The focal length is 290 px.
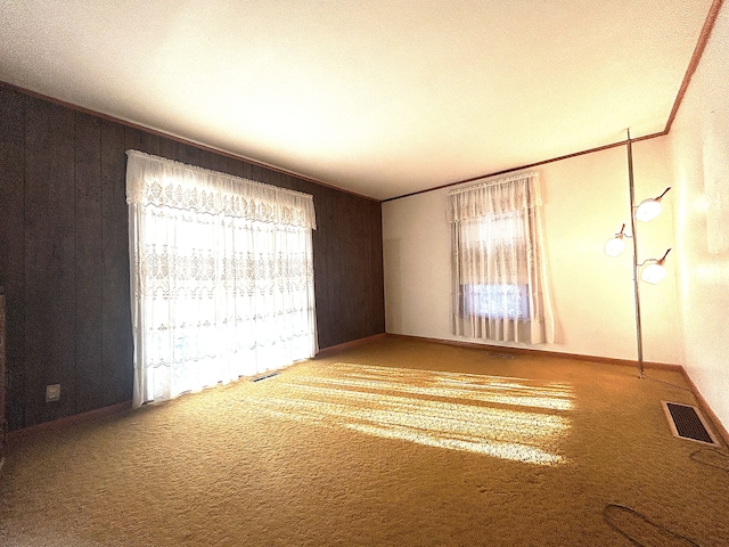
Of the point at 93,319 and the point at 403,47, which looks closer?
the point at 403,47

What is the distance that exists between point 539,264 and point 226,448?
4066 millimetres

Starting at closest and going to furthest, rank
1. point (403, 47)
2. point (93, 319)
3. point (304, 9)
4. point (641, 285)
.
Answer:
point (304, 9) < point (403, 47) < point (93, 319) < point (641, 285)

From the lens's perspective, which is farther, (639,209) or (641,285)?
(641,285)

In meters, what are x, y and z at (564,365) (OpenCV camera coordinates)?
(2.45, 1.12, 3.60)

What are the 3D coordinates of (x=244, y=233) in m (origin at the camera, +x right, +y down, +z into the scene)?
(-1.44, -0.48, 3.52)

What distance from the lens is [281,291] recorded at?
387cm

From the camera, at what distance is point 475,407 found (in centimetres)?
250

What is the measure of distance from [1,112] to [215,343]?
2.42 metres

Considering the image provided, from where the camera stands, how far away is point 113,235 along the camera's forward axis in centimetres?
262

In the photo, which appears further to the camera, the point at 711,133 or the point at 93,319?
the point at 93,319

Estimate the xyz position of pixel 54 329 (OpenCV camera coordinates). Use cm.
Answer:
(-242, 44, 229)

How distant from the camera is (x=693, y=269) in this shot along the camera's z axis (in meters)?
2.47

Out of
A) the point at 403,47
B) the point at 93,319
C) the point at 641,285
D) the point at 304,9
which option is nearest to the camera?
the point at 304,9

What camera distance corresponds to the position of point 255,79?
220 centimetres

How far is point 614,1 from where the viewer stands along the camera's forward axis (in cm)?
166

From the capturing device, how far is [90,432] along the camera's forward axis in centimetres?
222

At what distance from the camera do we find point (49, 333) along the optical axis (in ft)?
7.45

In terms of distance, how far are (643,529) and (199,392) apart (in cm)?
336

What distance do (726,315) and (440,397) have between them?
197cm

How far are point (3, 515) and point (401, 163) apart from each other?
428cm

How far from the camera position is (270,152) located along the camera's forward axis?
349 cm

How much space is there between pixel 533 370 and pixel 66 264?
183 inches
